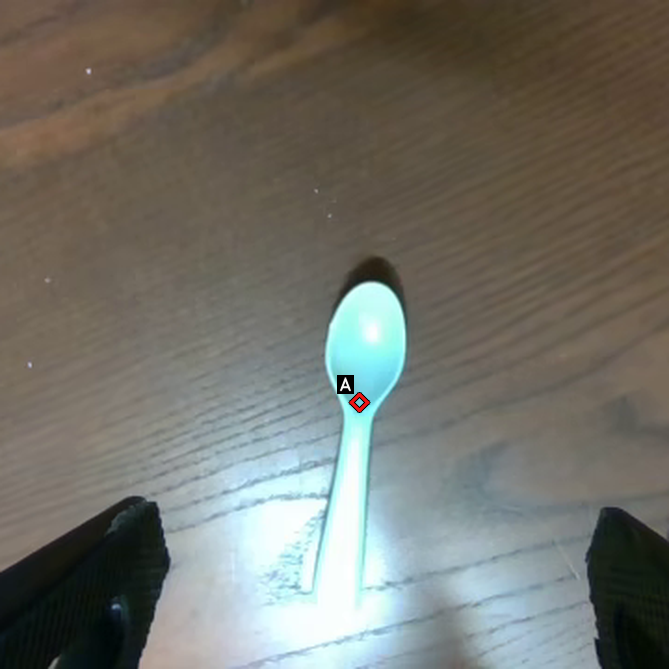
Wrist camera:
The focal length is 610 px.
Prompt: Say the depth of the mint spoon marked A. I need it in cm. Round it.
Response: 25 centimetres

